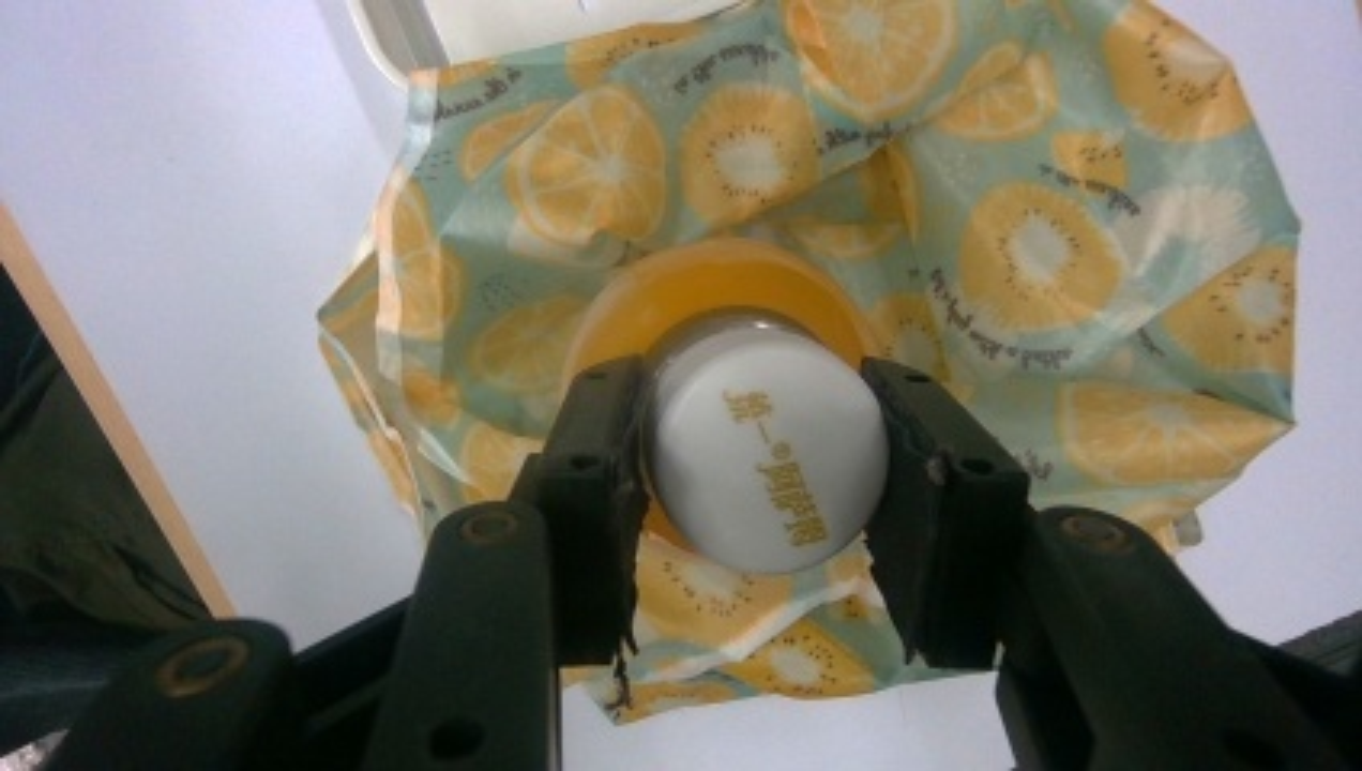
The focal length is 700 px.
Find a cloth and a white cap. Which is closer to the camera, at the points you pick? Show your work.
Cloth: pixel (994, 152), depth ≈ 21.8 cm
White cap: pixel (769, 444), depth ≈ 9.1 cm
Depths: 9.1 < 21.8
Closer: white cap
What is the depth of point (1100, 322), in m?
0.202
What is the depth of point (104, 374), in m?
0.256
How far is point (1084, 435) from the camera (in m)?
0.191
